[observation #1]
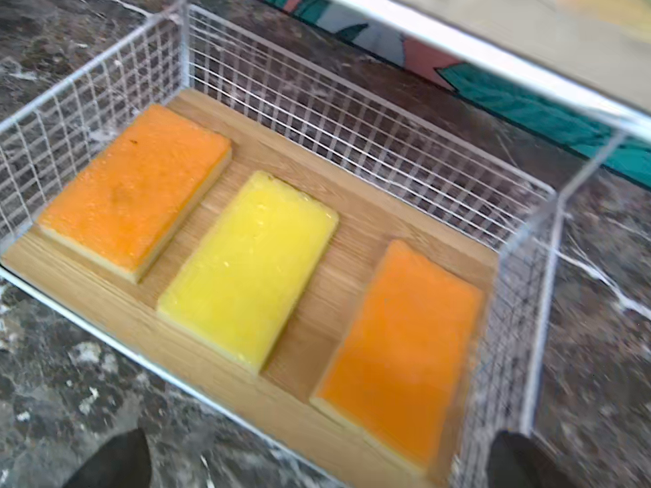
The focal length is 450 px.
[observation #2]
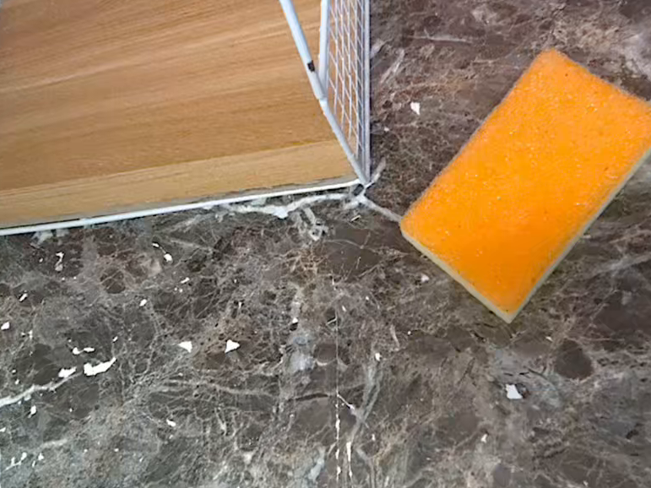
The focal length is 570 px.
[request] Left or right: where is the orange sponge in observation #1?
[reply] left
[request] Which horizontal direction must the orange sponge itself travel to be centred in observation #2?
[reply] left
